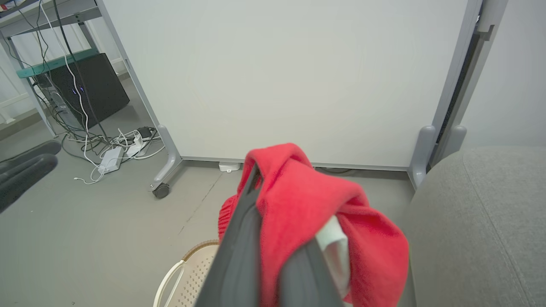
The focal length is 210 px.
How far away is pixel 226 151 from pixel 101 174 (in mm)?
715

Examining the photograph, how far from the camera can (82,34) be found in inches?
67.24

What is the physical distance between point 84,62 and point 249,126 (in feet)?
5.346

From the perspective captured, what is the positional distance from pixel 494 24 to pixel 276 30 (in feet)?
1.604

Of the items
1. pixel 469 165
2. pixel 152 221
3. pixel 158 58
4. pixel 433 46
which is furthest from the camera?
pixel 152 221

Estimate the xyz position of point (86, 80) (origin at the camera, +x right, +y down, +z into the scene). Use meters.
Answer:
(-1.408, -0.552, 1.530)

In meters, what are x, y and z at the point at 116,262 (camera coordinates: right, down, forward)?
(-0.490, 0.350, 0.639)

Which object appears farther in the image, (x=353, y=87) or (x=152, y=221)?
(x=152, y=221)

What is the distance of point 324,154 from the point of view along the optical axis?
2.411ft

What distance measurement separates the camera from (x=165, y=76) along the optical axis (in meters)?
0.701

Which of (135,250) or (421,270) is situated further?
(135,250)

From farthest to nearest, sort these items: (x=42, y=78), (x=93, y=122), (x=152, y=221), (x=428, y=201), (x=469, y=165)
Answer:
(x=93, y=122), (x=42, y=78), (x=152, y=221), (x=428, y=201), (x=469, y=165)

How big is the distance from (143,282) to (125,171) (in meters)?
0.656

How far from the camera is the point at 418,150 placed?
2.090 ft

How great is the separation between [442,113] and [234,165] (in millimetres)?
742

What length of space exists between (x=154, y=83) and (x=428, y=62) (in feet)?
2.729

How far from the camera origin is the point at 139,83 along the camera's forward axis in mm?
744

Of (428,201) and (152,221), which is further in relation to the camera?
(152,221)

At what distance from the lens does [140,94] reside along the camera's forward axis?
774 millimetres

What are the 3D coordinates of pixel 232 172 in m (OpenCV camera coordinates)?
(-0.170, 0.089, 0.908)

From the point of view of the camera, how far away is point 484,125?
54.5 centimetres

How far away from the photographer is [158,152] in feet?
3.752

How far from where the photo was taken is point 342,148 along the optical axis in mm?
704
